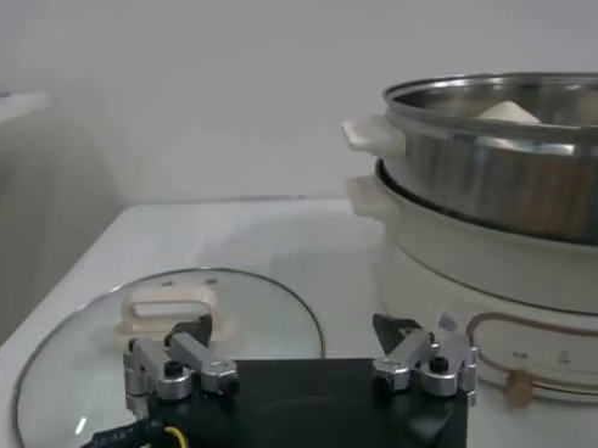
Which object lies further away from the lens, the surface at column 512, row 169 or the surface at column 158, row 143? Reply in plain English.
The surface at column 158, row 143, I'd say.
Which object lies further away from the lens, the surface at column 118, row 347 or the surface at column 190, row 275? Reply in plain English.
The surface at column 190, row 275, I'd say.
Which object lies further away from the lens, the surface at column 236, row 255 or the surface at column 37, row 390? Reply in plain English.
The surface at column 236, row 255, I'd say.
